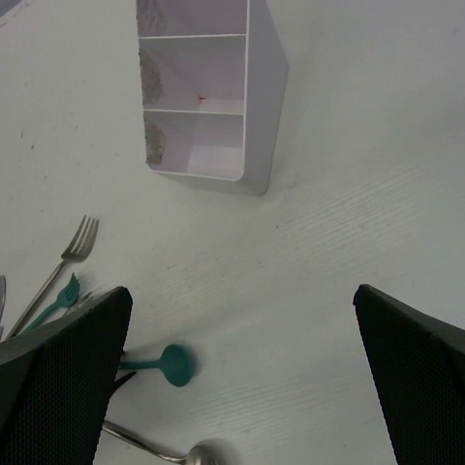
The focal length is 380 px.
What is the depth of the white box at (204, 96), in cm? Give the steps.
Real size ~ 12.8 cm
Endpoints: (142, 96), (282, 96)
Apparent size = 282 - 142 = 140 px
Distance = focal length * real size / apparent size = 380 * 12.8 / 140 = 34.7 cm
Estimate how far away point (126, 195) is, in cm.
42.7
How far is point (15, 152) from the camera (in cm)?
48.9
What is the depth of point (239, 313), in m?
0.371
